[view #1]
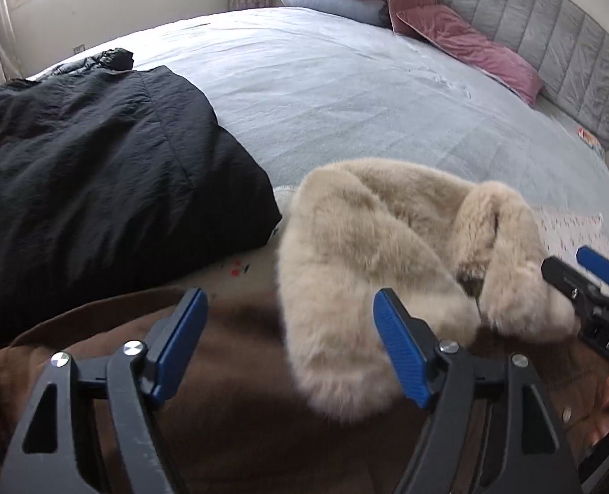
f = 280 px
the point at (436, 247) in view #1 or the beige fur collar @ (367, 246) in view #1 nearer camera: the beige fur collar @ (367, 246) in view #1
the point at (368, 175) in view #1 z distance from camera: 18.8 cm
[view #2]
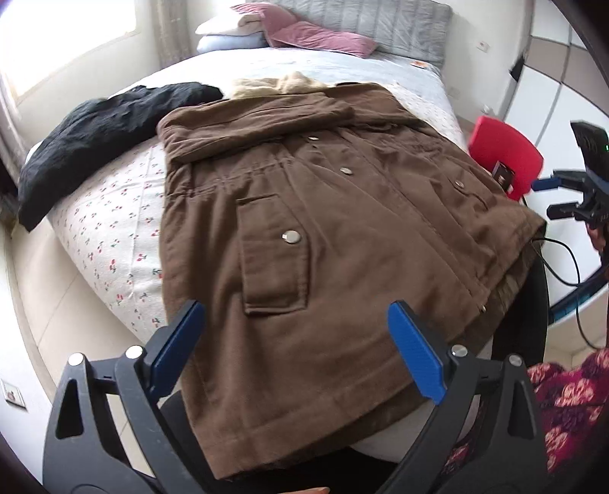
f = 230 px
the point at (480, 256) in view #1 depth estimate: 17.0 cm
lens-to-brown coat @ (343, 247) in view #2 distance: 22.5 cm
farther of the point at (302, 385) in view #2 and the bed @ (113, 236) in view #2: the bed @ (113, 236) in view #2
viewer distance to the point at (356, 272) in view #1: 14.2 cm
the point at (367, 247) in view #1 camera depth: 14.9 cm
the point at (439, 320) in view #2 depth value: 16.9 cm
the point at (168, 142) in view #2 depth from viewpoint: 33.0 cm
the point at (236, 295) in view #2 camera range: 19.4 cm
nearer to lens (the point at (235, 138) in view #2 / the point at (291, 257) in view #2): the point at (291, 257) in view #2
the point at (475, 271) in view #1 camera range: 17.2 cm
